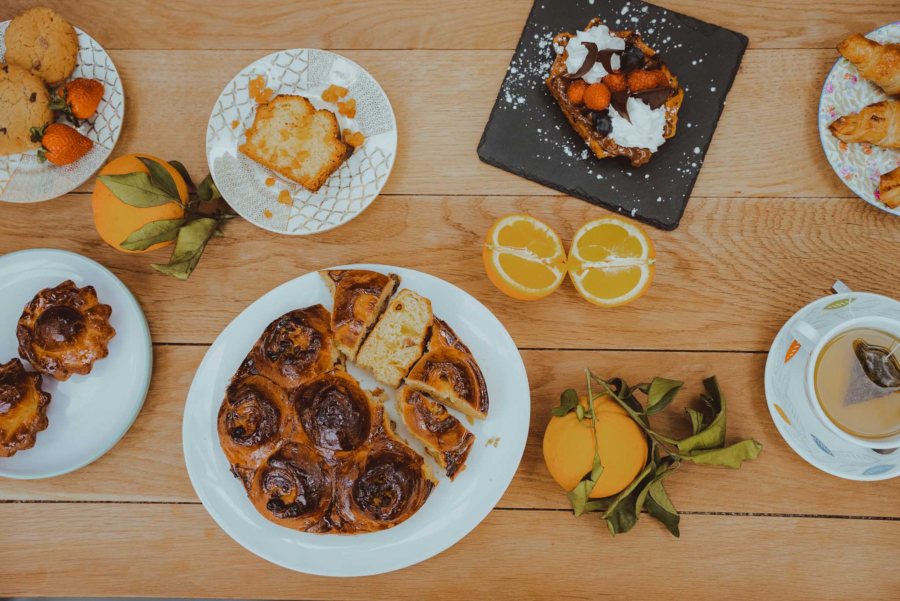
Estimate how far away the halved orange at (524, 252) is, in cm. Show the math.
Opposite edges: (523, 214), (523, 300)
True size ≈ 6.9 cm
Size in the image = 300 − 214 = 86 px
Focal length ≈ 1050 px
Depth = focal length × true size / size in the image = 1050 × 6.9 / 86 = 84.2 cm
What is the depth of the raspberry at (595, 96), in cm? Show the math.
Opposite edges: (598, 82), (598, 110)
True size ≈ 2.3 cm
Size in the image = 110 − 82 = 28 px
Depth = focal length × true size / size in the image = 1050 × 2.3 / 28 = 86.2 cm
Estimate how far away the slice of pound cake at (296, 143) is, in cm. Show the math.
Opposite edges: (256, 108), (349, 157)
True size ≈ 8.6 cm
Size in the image = √((349 − 256)² + (157 − 108)²) = 105 px
Depth = focal length × true size / size in the image = 1050 × 8.6 / 105 = 86.0 cm
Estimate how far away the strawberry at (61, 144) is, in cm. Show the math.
Opposite edges: (31, 128), (83, 156)
True size ≈ 4.8 cm
Size in the image = √((83 − 31)² + (156 − 128)²) = 59 px
Depth = focal length × true size / size in the image = 1050 × 4.8 / 59 = 85.4 cm
